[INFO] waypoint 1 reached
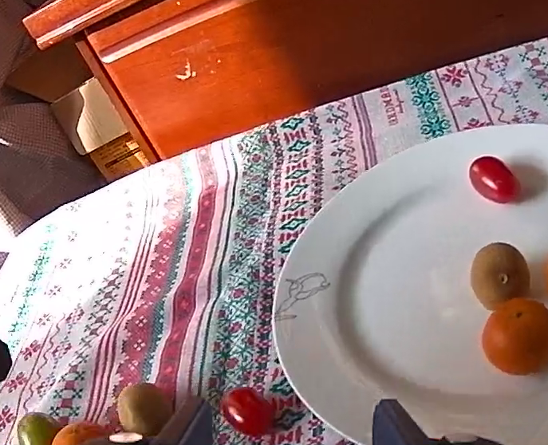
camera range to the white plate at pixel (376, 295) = 0.279m
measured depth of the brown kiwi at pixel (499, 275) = 0.230m
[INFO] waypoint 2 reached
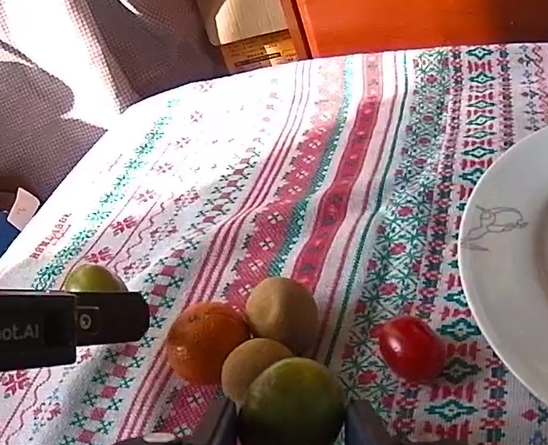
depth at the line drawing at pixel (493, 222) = 0.227m
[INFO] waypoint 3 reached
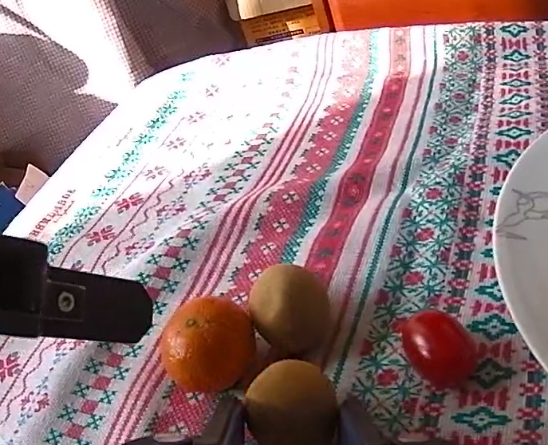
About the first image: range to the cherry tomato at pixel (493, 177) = 0.282m
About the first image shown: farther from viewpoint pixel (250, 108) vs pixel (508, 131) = Pixel (250, 108)
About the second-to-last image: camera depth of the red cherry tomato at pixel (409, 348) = 0.193m
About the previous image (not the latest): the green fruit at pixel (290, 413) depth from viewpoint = 0.131m
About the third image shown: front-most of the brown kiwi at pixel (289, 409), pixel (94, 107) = The brown kiwi at pixel (289, 409)
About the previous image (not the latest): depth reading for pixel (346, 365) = 0.212m
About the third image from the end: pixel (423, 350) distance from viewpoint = 0.242m
